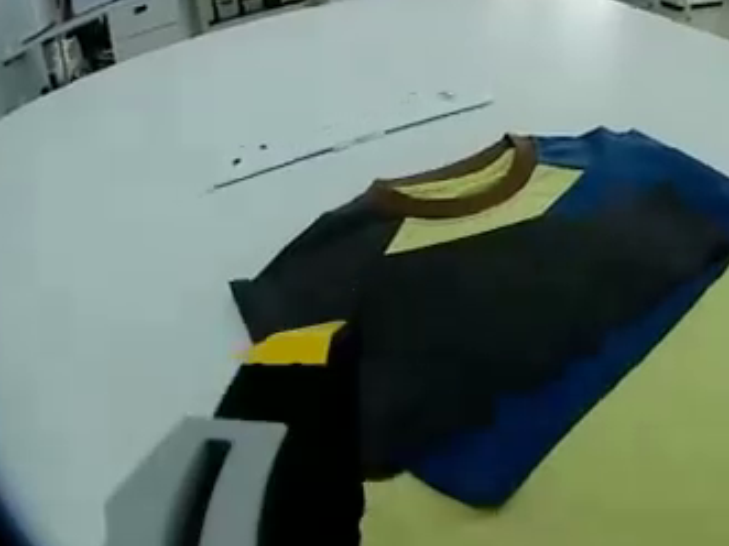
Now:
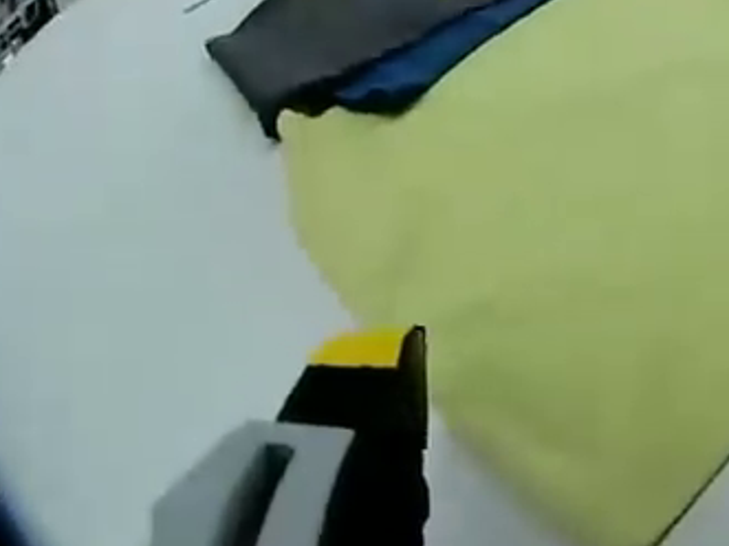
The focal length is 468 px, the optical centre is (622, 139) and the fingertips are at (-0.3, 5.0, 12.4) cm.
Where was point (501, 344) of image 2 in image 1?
out of view
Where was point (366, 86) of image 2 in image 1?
[444, 473]
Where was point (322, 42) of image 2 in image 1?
[378, 365]
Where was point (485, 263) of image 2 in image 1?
out of view
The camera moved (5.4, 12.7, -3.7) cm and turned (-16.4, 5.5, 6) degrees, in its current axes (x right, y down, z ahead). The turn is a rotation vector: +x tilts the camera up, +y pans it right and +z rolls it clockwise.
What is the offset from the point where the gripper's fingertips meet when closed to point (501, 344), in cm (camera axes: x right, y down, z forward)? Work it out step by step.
Same point in image 1: out of view, so can't triangulate
Depth ~ 13.8 cm
Right of the camera ~ -4.0 cm
Down from the camera ~ 6.7 cm
Offset = (right, down, depth) - fingertips = (-4.0, 6.7, 13.8) - (-0.3, 5.0, 12.4) = (-3.7, 1.7, 1.4) cm
Between the fingers? maybe
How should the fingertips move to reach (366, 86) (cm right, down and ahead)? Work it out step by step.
Same point in image 1: (444, 473)
Lens distortion: too large to triangulate
Depth ~ 21.2 cm
Right of the camera ~ -13.1 cm
Down from the camera ~ -2.7 cm
Offset = (right, down, depth) - fingertips = (-13.1, -2.7, 21.2) - (-0.3, 5.0, 12.4) = (-12.8, -7.7, 8.8) cm
Between the fingers? no
